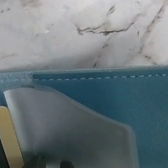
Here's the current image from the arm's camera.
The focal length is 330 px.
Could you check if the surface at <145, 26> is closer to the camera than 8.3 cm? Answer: Nope.
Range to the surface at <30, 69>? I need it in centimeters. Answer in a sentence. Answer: The camera is separated from the surface at <30, 69> by 14.3 cm.
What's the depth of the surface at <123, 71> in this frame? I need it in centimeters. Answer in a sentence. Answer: The range from the camera to the surface at <123, 71> is 12.0 cm.
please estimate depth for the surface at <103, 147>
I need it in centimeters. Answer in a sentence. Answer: The distance between the lens and the surface at <103, 147> is 13.4 cm.
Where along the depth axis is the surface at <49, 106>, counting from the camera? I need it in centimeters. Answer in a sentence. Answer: The depth of the surface at <49, 106> is 13.0 cm.
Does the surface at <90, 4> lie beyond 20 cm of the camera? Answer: Nope.
